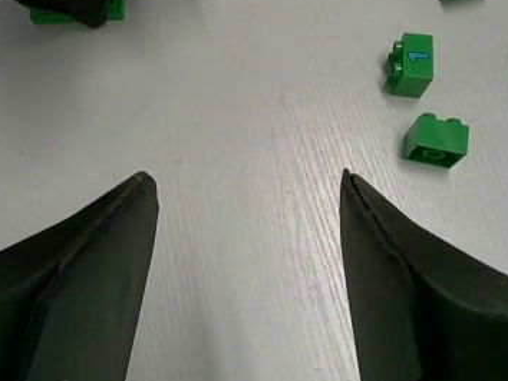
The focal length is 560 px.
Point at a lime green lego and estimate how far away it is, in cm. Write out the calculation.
Location: (438, 143)
Endpoints: (406, 134), (466, 147)
Apparent size = √((466 - 406)² + (147 - 134)²) = 61 px
Actual size ≈ 3.7 cm
Distance from the camera = focal length × actual size / apparent size = 560 × 3.7 / 61 = 34.0 cm
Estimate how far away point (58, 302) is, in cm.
8.1
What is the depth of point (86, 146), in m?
0.364
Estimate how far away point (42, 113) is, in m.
0.372
